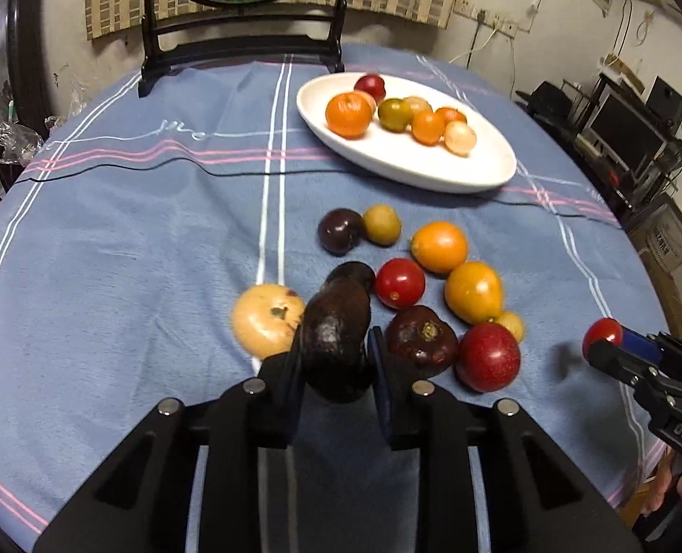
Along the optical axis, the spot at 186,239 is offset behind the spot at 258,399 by four inches.
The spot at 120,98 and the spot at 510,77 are fifty-nine inches apart.
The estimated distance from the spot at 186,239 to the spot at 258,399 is five inches.
